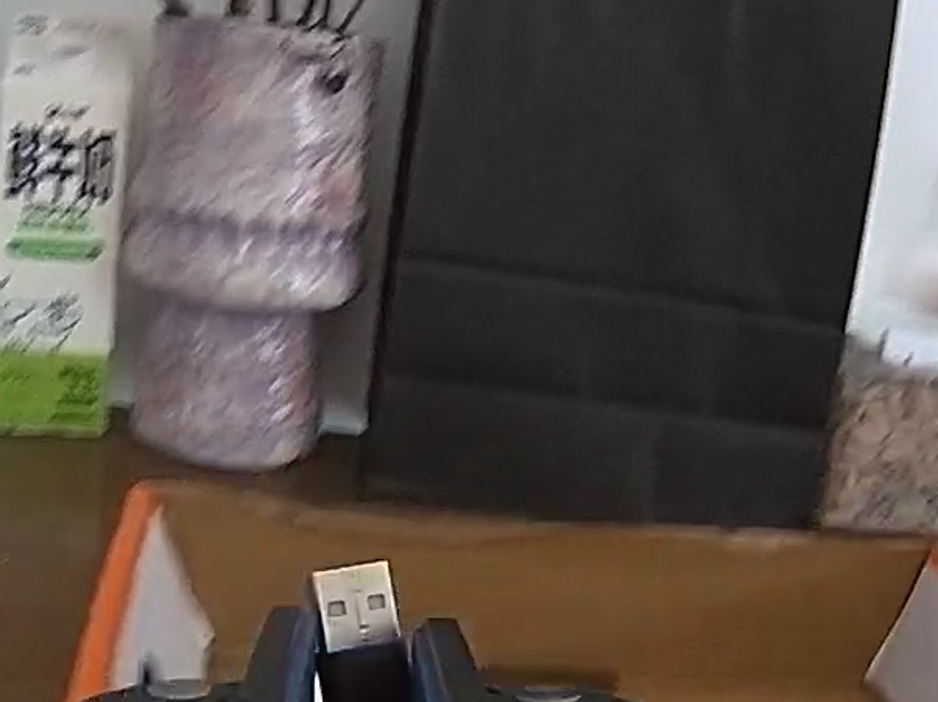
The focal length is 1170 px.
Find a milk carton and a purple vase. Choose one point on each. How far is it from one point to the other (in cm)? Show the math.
Milk carton: at (67, 75), depth: about 60.8 cm
Purple vase: at (250, 187), depth: about 59.1 cm
Difference across the image: about 12.3 cm
Depth difference = 60.8 - 59.1 = 1.7 cm
Total distance = sqrt(difference across the image^2 + depth difference^2) = sqrt(12.3^2 + 1.7^2) = 12.4 cm
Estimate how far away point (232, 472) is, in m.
0.644
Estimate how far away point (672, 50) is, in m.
0.596
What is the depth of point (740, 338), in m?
0.620
